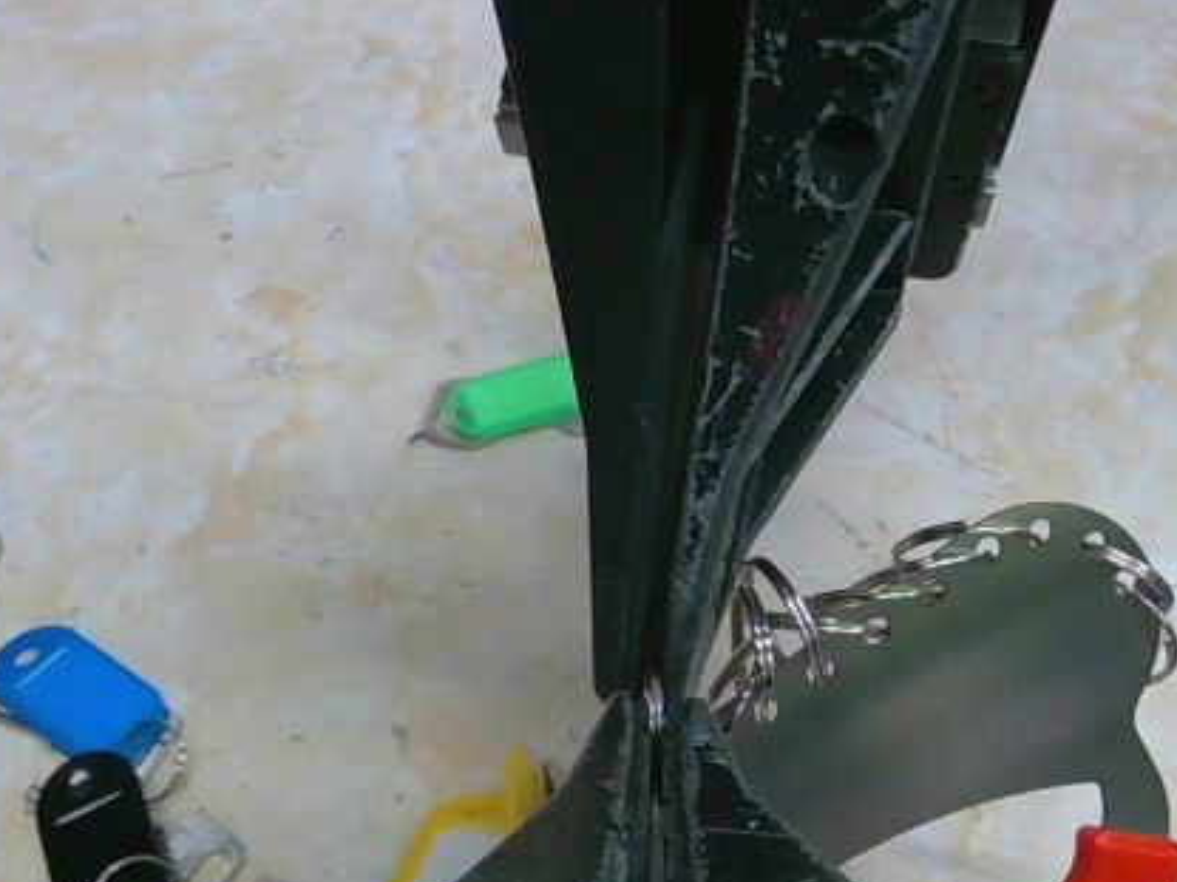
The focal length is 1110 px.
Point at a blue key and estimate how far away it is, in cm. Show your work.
Position in the image: (52, 676)
Endpoints: (47, 739), (106, 656)
Apparent span = sqrt((106 - 47)**2 + (739 - 656)**2) = 102 px
Physical span ~ 2.2 cm
Distance from the camera = focal length * physical span / apparent span = 1110 * 2.2 / 102 = 23.9 cm
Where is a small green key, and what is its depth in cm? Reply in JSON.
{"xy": [475, 412], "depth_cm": 28.9}
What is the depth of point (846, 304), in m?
0.140
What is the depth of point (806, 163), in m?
0.116
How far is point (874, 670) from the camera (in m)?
0.162
